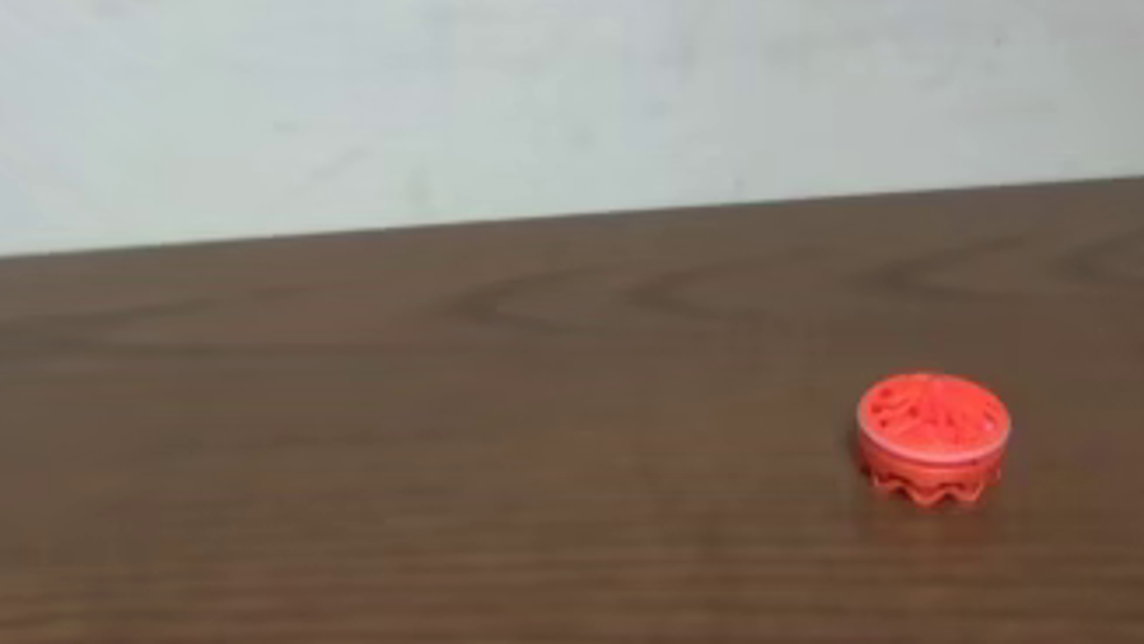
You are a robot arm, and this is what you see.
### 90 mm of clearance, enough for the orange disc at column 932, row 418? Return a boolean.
true

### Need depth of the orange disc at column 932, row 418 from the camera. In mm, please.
391 mm

